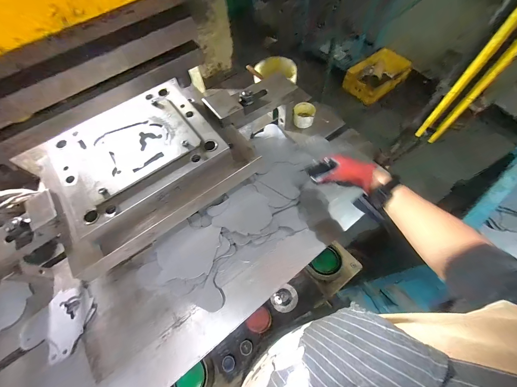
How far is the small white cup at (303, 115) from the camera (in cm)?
73.2
